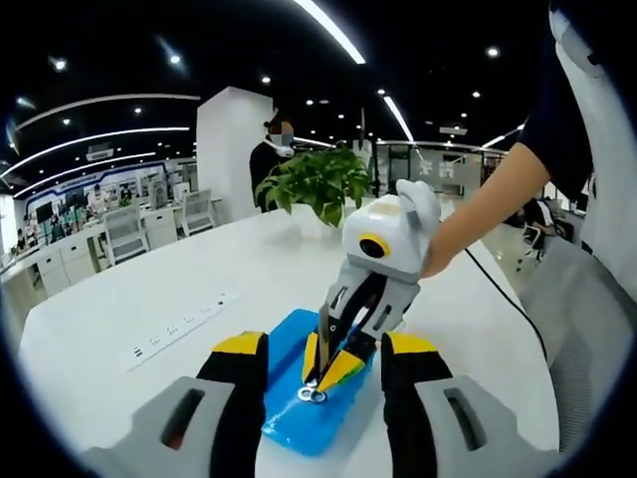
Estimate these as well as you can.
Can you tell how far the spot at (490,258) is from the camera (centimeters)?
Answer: 49.3 cm.
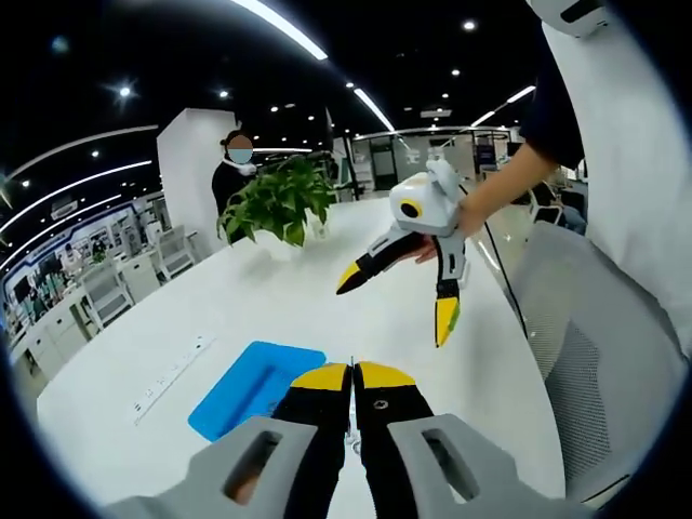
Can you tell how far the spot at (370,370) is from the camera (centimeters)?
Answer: 9.9 cm.
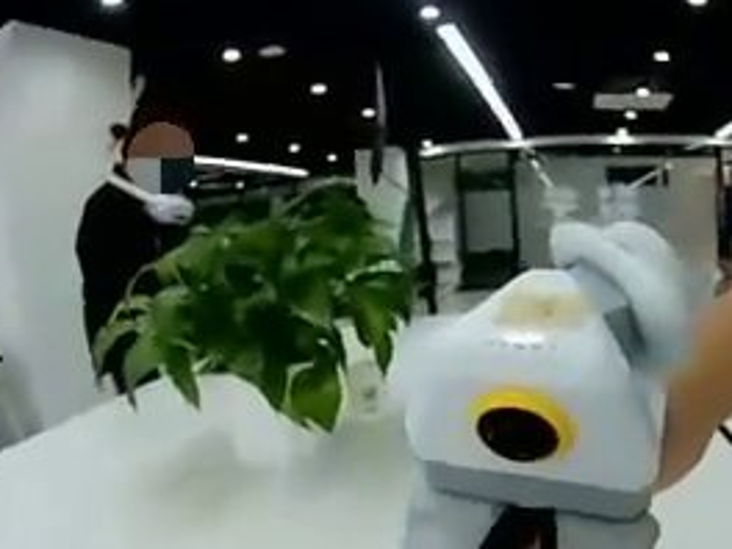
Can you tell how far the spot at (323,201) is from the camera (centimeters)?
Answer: 73.4 cm.
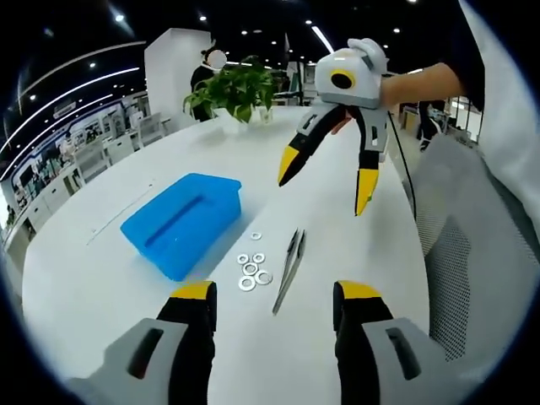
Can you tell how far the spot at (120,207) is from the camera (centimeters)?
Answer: 31.5 cm.
